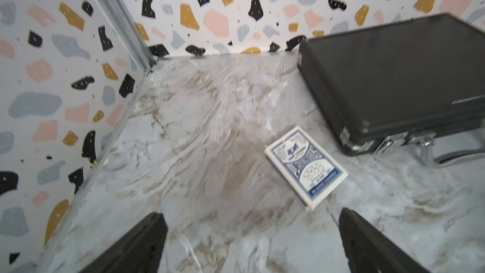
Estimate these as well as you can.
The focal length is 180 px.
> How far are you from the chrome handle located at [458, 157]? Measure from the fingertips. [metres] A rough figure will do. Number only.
0.30
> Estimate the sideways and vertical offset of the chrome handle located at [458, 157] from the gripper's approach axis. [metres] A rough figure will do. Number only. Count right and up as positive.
(0.27, -0.06)
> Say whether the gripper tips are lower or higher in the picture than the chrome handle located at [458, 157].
lower
